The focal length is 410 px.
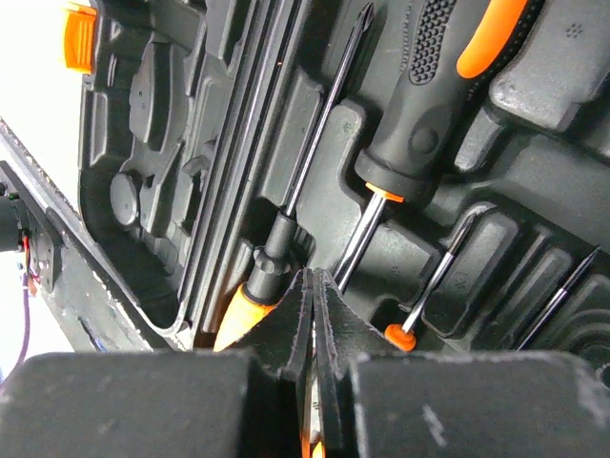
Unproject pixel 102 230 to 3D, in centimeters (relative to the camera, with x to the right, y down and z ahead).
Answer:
(-14.0, 0.1, 28.9)

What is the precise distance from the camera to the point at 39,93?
40.5 cm

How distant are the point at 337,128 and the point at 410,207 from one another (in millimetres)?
38

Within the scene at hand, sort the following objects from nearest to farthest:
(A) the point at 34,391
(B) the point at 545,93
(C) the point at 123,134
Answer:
(A) the point at 34,391 < (B) the point at 545,93 < (C) the point at 123,134

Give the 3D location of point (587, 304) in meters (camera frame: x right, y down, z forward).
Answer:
(0.073, 0.020, 0.103)

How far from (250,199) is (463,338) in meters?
0.099

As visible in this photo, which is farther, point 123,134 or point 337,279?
point 123,134

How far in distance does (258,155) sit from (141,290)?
15.1 centimetres

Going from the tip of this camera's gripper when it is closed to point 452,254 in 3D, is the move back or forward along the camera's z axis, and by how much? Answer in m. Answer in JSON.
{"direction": "back", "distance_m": 0.025}

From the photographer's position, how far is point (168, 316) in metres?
0.251

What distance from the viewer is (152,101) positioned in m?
0.230

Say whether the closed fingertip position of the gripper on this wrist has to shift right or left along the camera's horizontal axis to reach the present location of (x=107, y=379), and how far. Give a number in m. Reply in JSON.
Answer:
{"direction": "left", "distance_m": 0.019}

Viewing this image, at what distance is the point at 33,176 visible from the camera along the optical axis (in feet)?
1.401

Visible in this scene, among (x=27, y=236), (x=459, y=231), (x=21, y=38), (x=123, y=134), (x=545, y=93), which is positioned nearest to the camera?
(x=545, y=93)

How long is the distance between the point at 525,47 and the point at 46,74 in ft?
1.389

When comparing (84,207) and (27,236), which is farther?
(27,236)

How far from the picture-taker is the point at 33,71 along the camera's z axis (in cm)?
40.6

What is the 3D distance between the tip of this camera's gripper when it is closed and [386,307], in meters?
0.027

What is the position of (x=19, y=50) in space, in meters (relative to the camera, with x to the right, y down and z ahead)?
(-0.290, -0.182, 0.425)

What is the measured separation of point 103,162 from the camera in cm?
26.7

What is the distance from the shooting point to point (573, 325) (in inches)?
4.19

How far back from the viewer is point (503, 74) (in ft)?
0.345

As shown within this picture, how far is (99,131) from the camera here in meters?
0.259

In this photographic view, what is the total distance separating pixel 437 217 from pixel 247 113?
0.278 ft

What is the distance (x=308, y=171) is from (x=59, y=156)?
1.098ft

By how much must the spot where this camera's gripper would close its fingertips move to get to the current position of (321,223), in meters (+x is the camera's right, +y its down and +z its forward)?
(0.003, -0.020, 0.008)

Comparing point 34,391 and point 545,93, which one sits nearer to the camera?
point 34,391
